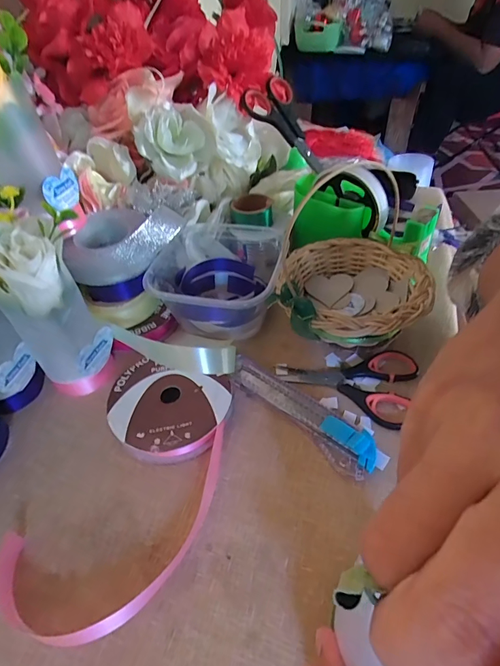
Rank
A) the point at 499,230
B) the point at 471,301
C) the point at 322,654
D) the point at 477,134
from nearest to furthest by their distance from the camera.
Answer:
the point at 322,654 → the point at 499,230 → the point at 471,301 → the point at 477,134

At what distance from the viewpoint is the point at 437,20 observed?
1.346 m

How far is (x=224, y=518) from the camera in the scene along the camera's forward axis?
0.829 feet

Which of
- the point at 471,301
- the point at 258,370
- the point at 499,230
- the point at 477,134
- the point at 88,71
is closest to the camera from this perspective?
the point at 499,230

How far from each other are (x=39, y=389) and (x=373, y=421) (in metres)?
0.281

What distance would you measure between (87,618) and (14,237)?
0.231m

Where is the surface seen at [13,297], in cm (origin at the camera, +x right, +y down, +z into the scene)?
(-15.5, -2.3, 25.2)

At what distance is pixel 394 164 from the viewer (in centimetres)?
87.4

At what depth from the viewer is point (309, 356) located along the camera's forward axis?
0.342 metres

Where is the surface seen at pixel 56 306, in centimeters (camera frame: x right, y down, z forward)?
(-13.6, -1.8, 27.0)

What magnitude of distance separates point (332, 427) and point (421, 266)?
16.8 cm

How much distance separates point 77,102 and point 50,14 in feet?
0.232

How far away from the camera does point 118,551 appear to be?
0.794 feet

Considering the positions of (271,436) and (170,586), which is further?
(271,436)

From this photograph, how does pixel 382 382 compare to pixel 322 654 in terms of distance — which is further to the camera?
pixel 382 382

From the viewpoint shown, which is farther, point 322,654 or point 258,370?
point 258,370

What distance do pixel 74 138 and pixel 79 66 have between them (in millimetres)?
67

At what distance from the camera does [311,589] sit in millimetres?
224

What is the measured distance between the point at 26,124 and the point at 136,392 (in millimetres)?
223

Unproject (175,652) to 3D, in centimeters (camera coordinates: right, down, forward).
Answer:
(-3.9, 17.0, 20.7)

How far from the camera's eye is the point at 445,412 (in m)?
0.094

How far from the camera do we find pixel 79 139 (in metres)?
0.406

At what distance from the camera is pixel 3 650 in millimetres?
211
